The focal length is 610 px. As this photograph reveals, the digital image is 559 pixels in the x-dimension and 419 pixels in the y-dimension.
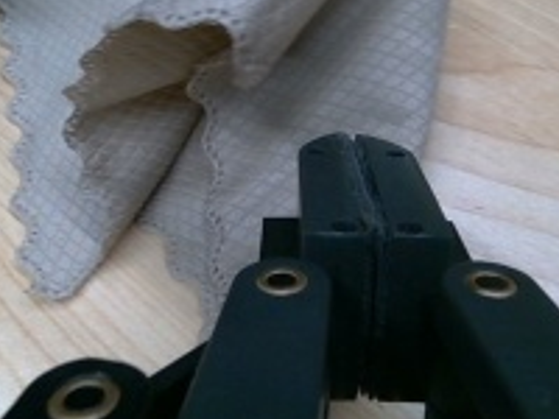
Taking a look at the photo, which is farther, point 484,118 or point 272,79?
point 484,118

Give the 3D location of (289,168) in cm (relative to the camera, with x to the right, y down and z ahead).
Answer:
(0.2, -0.8, 12.0)

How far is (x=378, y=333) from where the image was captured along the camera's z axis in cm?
8.0

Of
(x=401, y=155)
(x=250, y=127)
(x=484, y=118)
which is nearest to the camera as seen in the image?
(x=401, y=155)

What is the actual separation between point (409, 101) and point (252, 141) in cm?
3.2

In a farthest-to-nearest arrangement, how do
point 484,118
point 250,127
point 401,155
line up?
point 484,118 > point 250,127 > point 401,155

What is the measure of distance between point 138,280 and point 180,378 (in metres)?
0.061

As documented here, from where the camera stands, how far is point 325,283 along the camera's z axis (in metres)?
0.072

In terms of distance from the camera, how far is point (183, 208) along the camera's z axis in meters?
0.118

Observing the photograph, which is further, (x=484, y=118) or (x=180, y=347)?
(x=484, y=118)

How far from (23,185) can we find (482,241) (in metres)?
0.103

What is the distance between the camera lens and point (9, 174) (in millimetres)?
143

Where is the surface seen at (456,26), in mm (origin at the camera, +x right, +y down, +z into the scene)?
(46, -48, 154)

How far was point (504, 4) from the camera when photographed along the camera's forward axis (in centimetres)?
15.6

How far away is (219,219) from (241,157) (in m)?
0.014

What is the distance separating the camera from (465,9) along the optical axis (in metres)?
0.156

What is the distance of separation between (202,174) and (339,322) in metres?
0.051

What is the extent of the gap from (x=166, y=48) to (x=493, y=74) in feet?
0.275

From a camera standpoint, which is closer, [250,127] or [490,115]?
[250,127]

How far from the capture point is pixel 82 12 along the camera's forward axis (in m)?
0.158

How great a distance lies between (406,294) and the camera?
0.078 meters

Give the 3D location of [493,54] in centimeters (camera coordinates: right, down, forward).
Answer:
(5.4, -3.9, 14.9)

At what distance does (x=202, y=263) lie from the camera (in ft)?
0.370
